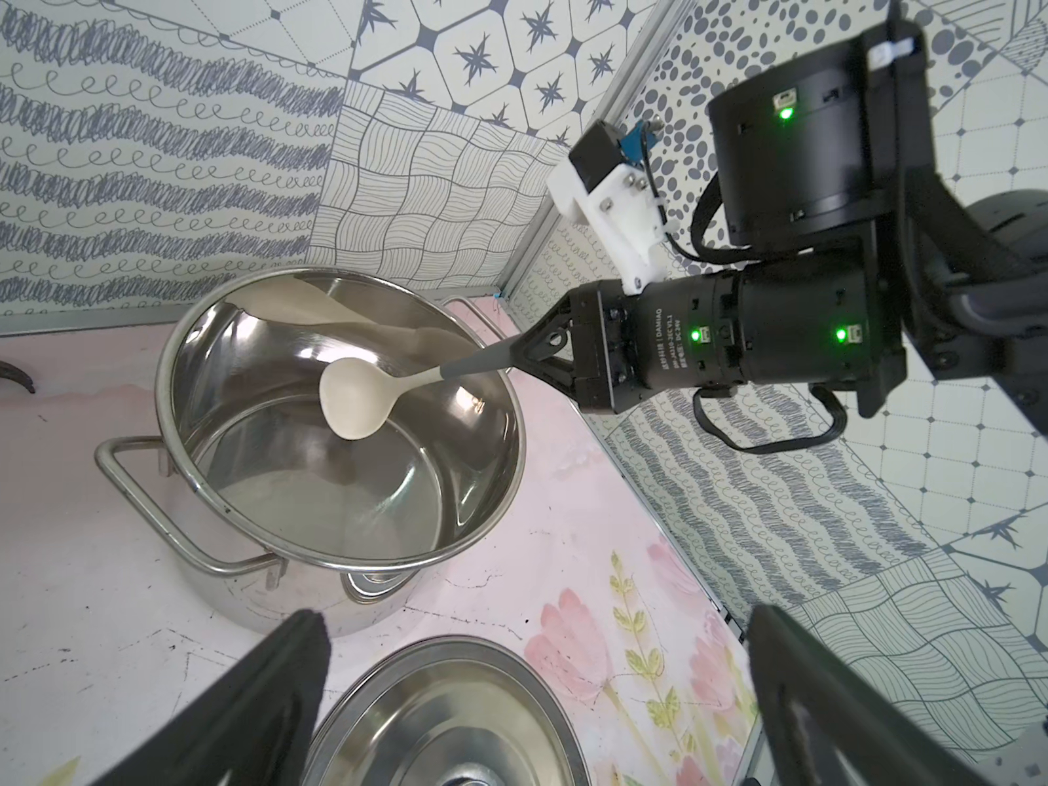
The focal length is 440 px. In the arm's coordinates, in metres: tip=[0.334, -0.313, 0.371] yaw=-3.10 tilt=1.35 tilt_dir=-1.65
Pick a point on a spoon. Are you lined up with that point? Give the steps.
Spoon: pixel (359, 391)
Going straight down, the gripper lands: below the picture
Error right in the picture ≈ -0.065 m
Error up in the picture ≈ 0.291 m
Picture right, in the arm's axes = (cos(yaw), sin(yaw)) = (cos(-3.10), sin(-3.10)) = (-0.999, -0.042)
Picture up, in the arm's axes = (-sin(yaw), cos(yaw)) = (0.042, -0.999)
Move = error right × picture right + error up × picture up = -0.065 × (-0.999, -0.042) + 0.291 × (0.042, -0.999) = (0.077, -0.288) m
Goal = tip + move = (0.334, -0.313) + (0.077, -0.288) = (0.411, -0.601) m
Length of the move = √(0.077² + (-0.288)²) = 0.298 m
Lined up (within 0.02 m)? 0.298 ≥ 0.02, so no
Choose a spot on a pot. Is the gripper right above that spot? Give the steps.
Pot: pixel (333, 522)
Going straight down, the gripper lands: below the picture
Error right in the picture ≈ -0.045 m
Error up in the picture ≈ 0.202 m
Picture right, in the arm's axes = (cos(yaw), sin(yaw)) = (cos(-3.10), sin(-3.10)) = (-0.999, -0.042)
Picture up, in the arm's axes = (-sin(yaw), cos(yaw)) = (0.042, -0.999)
Move = error right × picture right + error up × picture up = -0.045 × (-0.999, -0.042) + 0.202 × (0.042, -0.999) = (0.053, -0.200) m
Goal = tip + move = (0.334, -0.313) + (0.053, -0.200) = (0.387, -0.513) m
Length of the move = √(0.053² + (-0.200)²) = 0.207 m
Lined up (within 0.02 m)? 0.207 ≥ 0.02, so no
